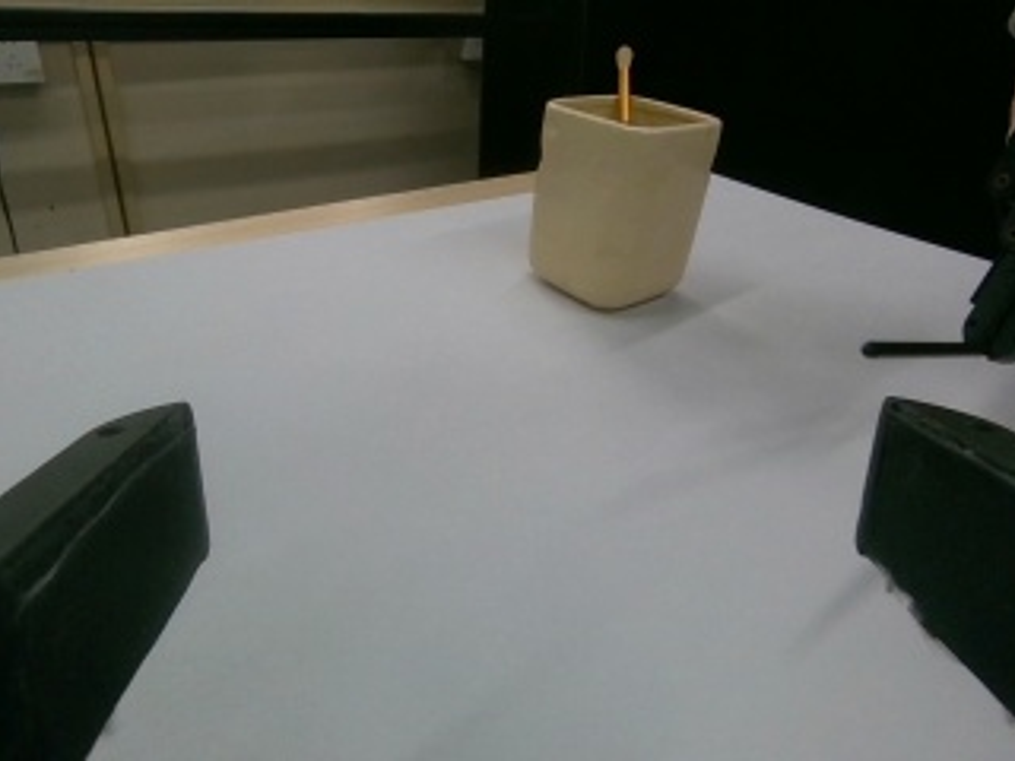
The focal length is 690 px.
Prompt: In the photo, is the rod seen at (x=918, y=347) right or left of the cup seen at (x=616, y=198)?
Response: right

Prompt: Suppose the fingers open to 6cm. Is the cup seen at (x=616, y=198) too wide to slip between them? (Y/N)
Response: Y

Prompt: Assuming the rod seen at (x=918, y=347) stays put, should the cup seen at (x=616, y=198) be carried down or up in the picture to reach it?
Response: down

